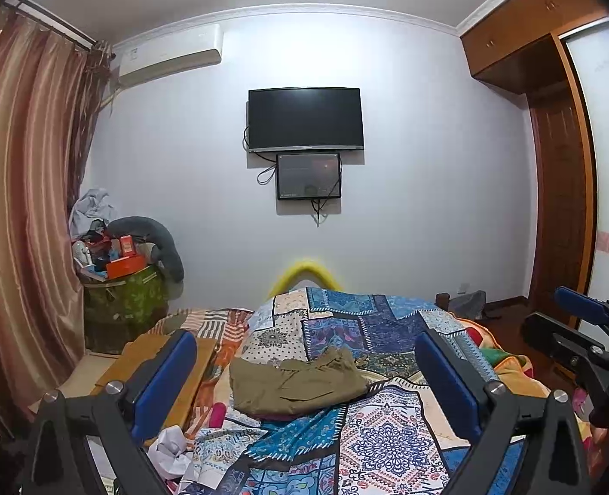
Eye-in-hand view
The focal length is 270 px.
i need the depth for point x=330, y=140
Use feet.
Maybe 5 feet.

Report the depth value at point x=478, y=267. Use feet.
It's 6 feet away.

Tell me the distance from the viewpoint to point x=316, y=235. Use feet.
6 feet, roughly.

How far away from the viewer does point x=341, y=204 sit? Use feet.
The camera is 6 feet from point x=341, y=204.

Which one is closer up, point x=157, y=423 or point x=253, y=410?
Looks like point x=157, y=423.

